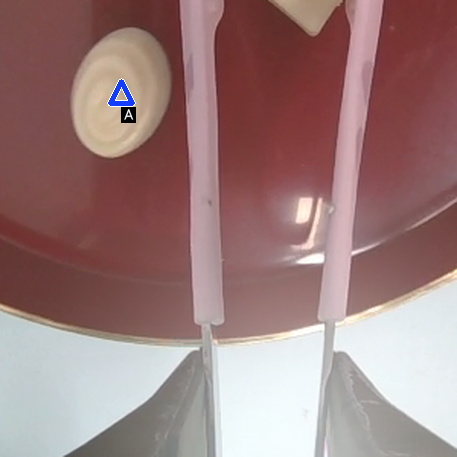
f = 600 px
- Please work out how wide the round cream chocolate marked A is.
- about 2.8 cm
